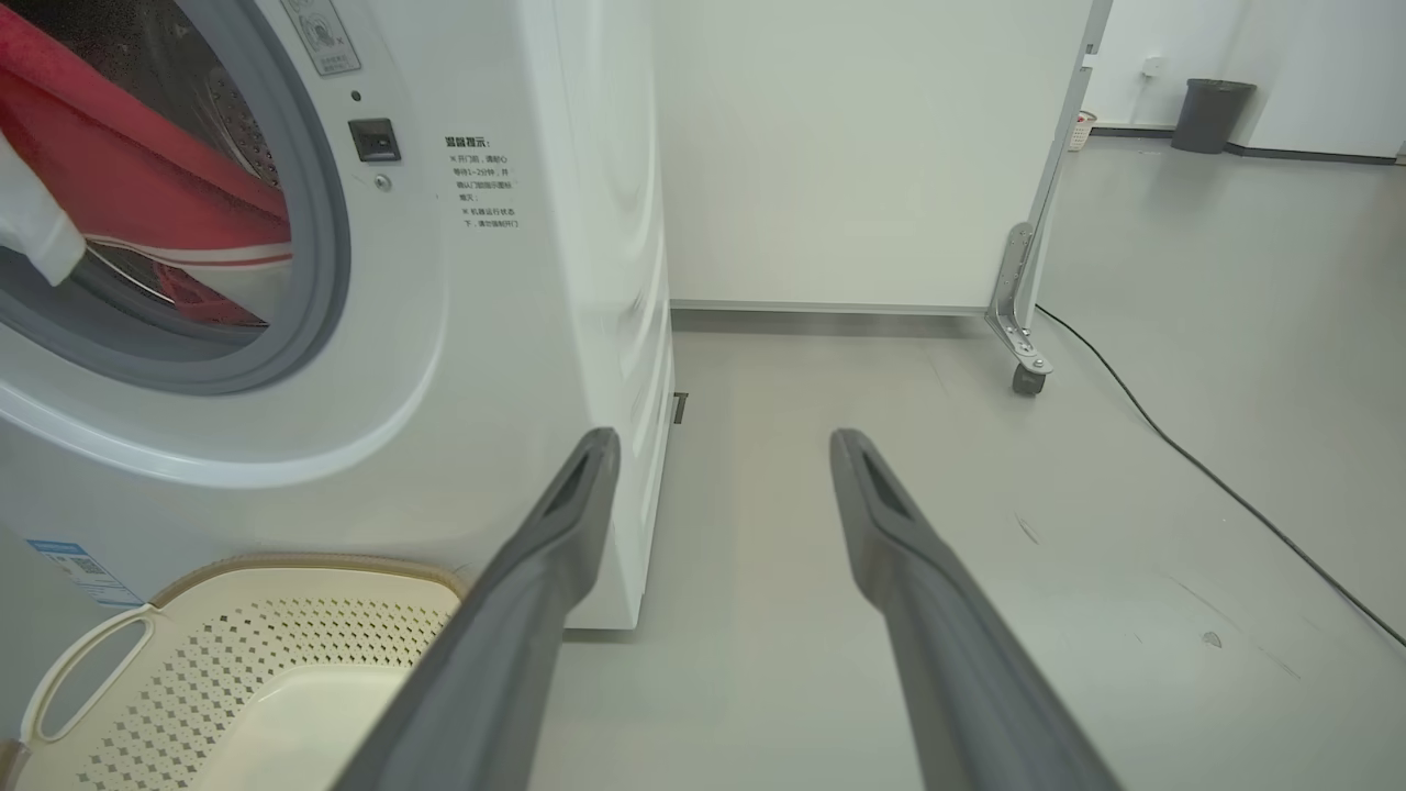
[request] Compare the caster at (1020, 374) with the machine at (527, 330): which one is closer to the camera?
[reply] The machine
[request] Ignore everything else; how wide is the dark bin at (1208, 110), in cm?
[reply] ~21.9 cm
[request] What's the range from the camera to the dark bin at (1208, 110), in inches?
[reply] ~80.4 in
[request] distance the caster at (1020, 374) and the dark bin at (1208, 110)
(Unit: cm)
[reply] ~226.9 cm
